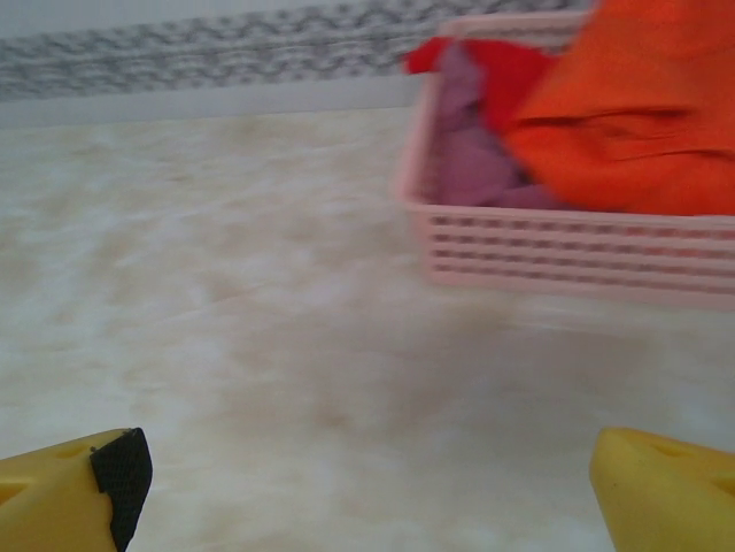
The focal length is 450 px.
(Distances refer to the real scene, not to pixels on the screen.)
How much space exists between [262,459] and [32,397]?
181mm

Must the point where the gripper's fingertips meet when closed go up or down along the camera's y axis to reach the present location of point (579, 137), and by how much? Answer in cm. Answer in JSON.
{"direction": "up", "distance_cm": 11.6}

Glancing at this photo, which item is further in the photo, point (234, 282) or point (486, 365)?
point (234, 282)

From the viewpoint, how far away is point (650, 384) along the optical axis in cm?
25.5

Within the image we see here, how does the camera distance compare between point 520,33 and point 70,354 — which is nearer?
point 70,354

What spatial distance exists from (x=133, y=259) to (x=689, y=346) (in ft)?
1.36

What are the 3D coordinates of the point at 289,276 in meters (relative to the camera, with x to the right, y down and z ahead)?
(-0.060, -0.003, 0.348)

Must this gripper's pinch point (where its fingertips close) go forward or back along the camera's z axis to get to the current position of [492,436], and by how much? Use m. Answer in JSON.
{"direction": "forward", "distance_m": 0.157}

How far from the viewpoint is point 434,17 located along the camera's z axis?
406 millimetres

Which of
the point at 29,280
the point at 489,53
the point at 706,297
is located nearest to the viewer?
the point at 706,297

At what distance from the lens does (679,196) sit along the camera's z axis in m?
0.25

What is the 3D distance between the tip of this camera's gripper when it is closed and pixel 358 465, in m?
0.17

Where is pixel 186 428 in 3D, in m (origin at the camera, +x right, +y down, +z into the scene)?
(-0.113, 0.092, 0.280)

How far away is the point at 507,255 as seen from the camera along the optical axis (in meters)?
0.28

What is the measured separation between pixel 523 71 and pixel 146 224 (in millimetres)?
339

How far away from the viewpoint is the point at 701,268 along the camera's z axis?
9.85 inches

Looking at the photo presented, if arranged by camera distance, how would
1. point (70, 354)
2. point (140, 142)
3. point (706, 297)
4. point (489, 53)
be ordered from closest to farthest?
1. point (706, 297)
2. point (489, 53)
3. point (70, 354)
4. point (140, 142)

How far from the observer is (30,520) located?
2.49 inches

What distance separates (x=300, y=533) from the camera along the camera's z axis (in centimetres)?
23.3

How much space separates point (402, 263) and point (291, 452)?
0.504 ft

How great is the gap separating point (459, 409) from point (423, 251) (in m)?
0.10

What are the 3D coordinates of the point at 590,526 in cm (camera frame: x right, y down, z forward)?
(10.8, 11.9, 21.6)

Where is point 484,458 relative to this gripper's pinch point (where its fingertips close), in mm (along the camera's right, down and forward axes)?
(62, 60, 150)

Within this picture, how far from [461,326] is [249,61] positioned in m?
0.36

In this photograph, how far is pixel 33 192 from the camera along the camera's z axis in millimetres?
477

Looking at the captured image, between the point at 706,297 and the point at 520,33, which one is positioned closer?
the point at 706,297

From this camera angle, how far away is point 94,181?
472 mm
